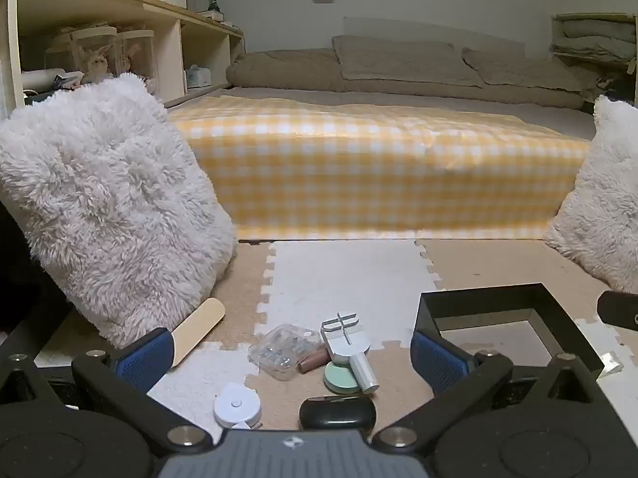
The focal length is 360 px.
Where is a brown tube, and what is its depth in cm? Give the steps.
Position in the image: (313, 361)
Edges: (297, 371), (328, 352)
Size in the image = √((328 − 297)² + (371 − 352)²) = 36 px
Physical size ≈ 4.4 cm
Distance from the camera = focal length × physical size / size in the image = 360 × 4.4 / 36 = 44.0 cm
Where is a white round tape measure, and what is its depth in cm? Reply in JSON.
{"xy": [238, 409], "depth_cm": 35.8}
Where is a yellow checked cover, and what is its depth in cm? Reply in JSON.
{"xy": [380, 166], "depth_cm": 61.6}
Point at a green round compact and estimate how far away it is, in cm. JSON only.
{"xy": [341, 378], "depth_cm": 39.5}
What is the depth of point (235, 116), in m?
0.63
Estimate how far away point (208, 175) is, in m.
0.65
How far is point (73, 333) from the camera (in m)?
0.48
